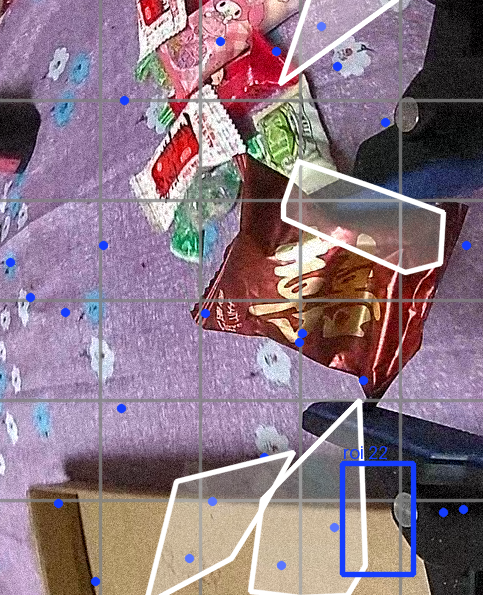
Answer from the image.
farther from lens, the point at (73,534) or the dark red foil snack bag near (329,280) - the point at (73,534)
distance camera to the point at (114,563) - 0.270m
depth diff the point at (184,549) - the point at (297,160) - 0.053m
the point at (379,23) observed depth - 0.178m
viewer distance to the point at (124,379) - 0.268m
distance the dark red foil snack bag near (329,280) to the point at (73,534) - 0.278m
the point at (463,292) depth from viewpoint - 0.164m
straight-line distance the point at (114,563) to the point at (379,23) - 0.342m
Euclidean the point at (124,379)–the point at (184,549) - 0.105m
